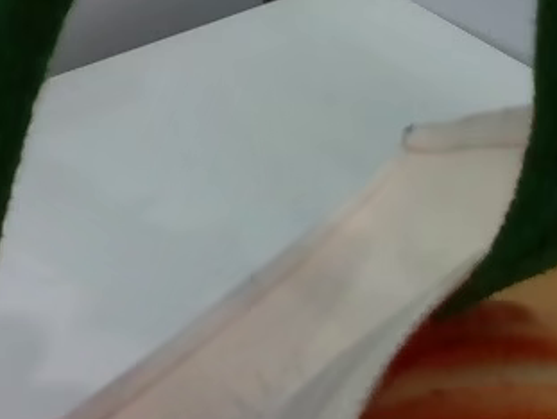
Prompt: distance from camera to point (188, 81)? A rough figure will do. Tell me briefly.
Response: About 27 in.

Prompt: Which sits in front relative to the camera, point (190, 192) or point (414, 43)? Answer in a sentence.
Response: Point (190, 192) is in front.

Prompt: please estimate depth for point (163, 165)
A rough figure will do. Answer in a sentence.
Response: It's roughly 24 in from the lens.

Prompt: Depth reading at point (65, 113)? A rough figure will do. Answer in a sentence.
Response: It's roughly 27 in from the lens.

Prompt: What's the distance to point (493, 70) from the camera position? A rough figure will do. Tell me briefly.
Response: 25 in, roughly.

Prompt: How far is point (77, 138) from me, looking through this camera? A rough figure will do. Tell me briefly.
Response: 26 in, roughly.

